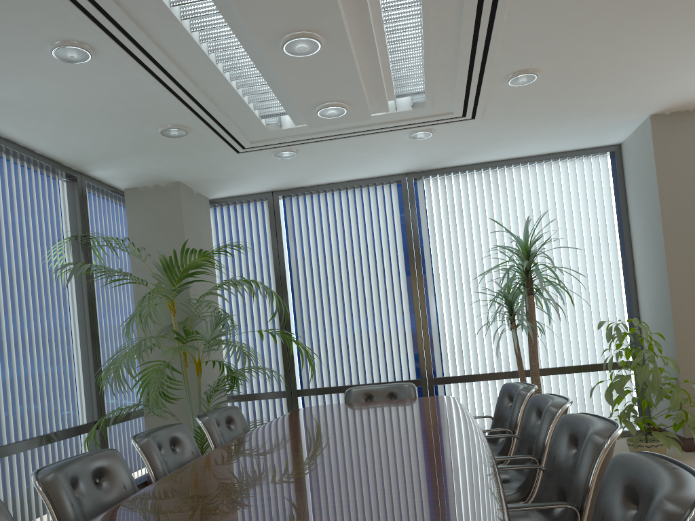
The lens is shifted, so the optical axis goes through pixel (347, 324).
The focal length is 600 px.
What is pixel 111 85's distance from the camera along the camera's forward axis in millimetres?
3810

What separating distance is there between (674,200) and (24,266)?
18.3 feet

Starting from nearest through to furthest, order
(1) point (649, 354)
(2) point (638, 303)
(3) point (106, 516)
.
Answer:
(3) point (106, 516) → (1) point (649, 354) → (2) point (638, 303)

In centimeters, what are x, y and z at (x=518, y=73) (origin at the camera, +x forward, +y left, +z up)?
(420, -120, 176)

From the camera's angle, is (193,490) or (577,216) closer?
(193,490)

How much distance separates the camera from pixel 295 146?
527 centimetres

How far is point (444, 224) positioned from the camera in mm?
6618

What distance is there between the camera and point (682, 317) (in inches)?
210

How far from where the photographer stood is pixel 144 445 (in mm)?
3340

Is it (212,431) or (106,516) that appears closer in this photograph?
(106,516)

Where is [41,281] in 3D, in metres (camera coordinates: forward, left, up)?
(4.91, 2.51, 0.35)

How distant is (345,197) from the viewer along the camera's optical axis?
675 cm

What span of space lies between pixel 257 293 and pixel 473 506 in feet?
17.7

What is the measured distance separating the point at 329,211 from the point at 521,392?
11.9ft

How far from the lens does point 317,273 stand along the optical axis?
677 cm

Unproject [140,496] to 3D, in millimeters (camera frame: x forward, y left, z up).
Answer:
(2354, 815, -680)

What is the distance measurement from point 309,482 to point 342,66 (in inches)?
94.2

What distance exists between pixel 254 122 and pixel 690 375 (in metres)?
4.34

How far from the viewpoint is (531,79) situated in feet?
14.1

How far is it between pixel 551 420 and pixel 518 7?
2283mm

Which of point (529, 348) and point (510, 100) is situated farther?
point (529, 348)

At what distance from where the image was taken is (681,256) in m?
5.35

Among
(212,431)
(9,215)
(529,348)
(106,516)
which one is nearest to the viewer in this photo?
(106,516)
